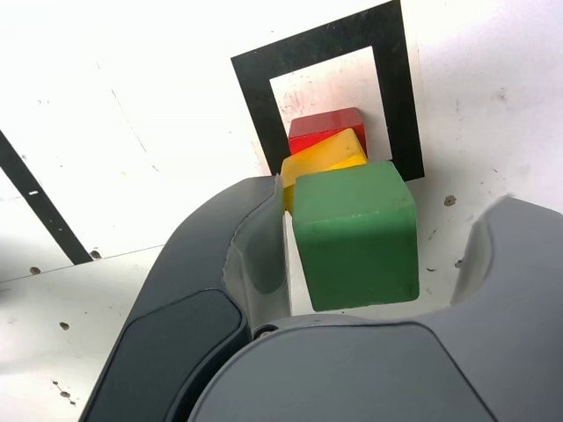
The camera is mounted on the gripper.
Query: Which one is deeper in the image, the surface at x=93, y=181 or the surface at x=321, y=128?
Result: surface at x=93, y=181
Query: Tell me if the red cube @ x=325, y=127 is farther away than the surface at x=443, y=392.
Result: Yes
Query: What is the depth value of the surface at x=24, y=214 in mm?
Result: 269
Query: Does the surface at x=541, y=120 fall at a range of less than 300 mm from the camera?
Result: Yes
